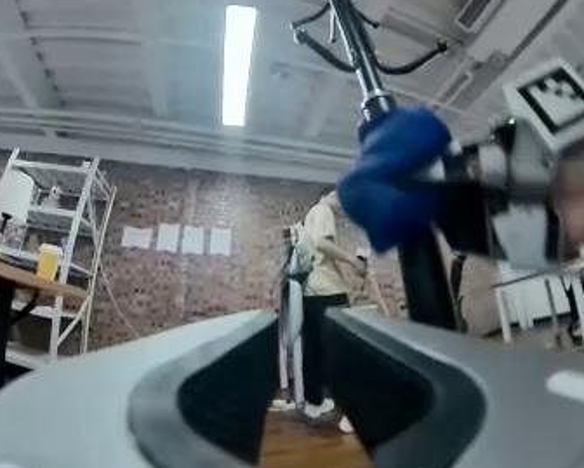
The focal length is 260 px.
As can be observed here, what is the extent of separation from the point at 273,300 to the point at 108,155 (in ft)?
7.538

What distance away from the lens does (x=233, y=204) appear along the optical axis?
2.653 m

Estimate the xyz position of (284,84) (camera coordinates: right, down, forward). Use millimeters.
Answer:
(-74, -1455, 2281)

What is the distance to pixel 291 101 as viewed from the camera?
2.507 metres

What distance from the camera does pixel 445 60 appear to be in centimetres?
196.1

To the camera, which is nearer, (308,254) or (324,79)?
(308,254)

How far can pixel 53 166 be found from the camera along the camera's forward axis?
1.674 metres

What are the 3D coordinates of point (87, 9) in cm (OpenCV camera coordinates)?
(-167.9, -172.5, 128.3)

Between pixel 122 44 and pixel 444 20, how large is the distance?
2.850m

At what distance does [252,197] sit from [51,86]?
2.590 metres

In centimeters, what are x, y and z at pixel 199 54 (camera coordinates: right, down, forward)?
(-82.4, -153.9, 186.4)

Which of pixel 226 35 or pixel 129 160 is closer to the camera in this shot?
pixel 226 35

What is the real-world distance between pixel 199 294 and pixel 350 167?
2.194 meters

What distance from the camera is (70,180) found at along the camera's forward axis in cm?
188.9

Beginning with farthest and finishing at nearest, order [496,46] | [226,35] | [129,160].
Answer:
[129,160]
[496,46]
[226,35]

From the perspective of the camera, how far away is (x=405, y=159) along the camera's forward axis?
8.28 inches

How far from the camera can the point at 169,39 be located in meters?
1.461

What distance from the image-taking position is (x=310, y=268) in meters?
1.668

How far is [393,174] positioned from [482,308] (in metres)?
4.013

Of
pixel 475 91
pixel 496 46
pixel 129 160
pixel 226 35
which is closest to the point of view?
pixel 226 35

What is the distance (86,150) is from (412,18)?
11.454 feet

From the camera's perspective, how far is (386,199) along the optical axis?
223 millimetres

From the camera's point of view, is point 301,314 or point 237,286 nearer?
point 301,314
